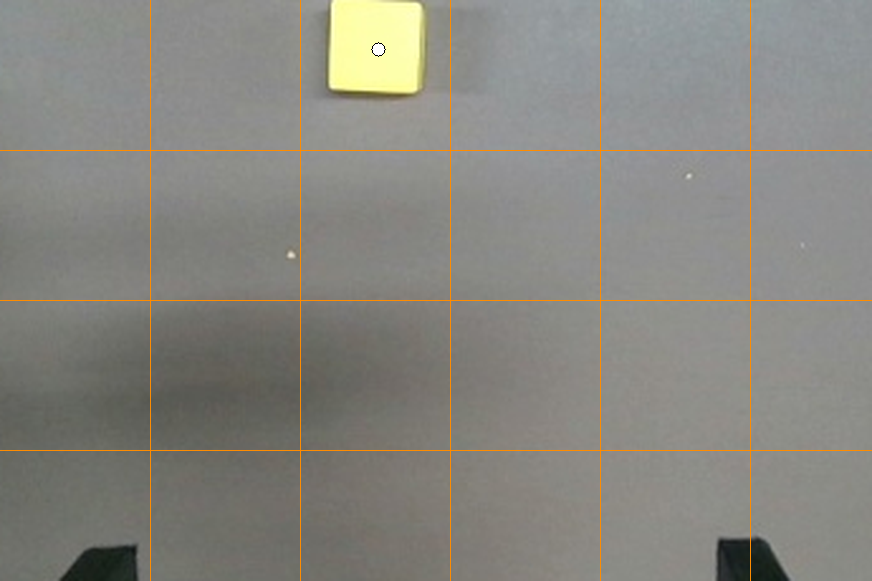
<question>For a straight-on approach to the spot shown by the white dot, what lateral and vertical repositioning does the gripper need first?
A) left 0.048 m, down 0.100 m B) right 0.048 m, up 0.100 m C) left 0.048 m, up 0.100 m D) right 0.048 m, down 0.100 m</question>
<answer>C</answer>
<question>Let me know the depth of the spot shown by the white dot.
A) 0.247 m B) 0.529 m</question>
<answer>B</answer>
